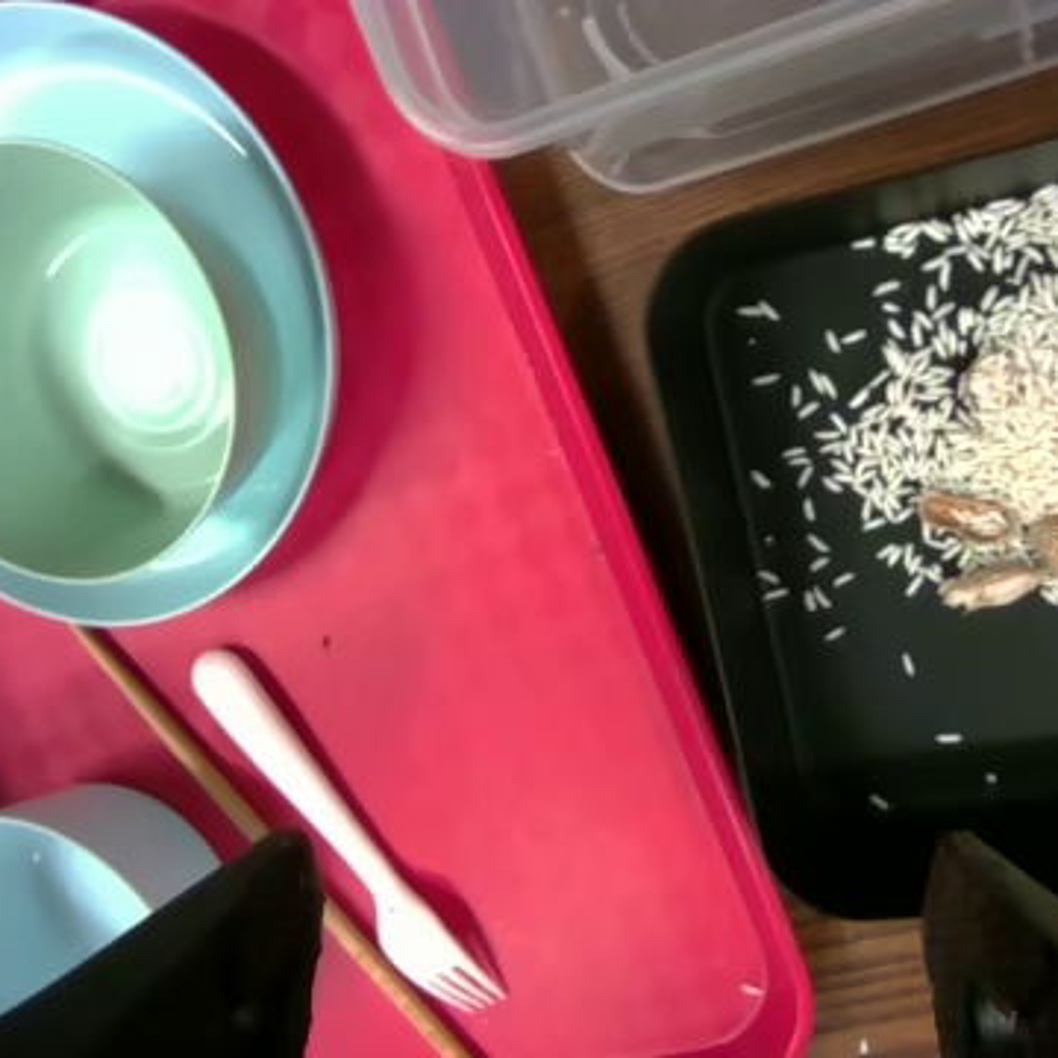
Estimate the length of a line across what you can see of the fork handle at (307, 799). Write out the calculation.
True span ≈ 10.5 cm
Endpoints: (203, 654), (382, 902)
Span in pixels = √((382 - 203)² + (902 - 654)²) = 306 px
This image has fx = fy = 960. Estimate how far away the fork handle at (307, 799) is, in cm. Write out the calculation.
Depth = focal length × true span / span in pixels = 960 × 10.5 / 306 = 32.9 cm
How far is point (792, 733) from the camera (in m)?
0.287
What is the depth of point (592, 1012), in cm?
32.9
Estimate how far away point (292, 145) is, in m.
0.278
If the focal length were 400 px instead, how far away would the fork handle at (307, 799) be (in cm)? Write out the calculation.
Depth = focal length × true span / span in pixels = 400 × 10.5 / 306 = 13.7 cm
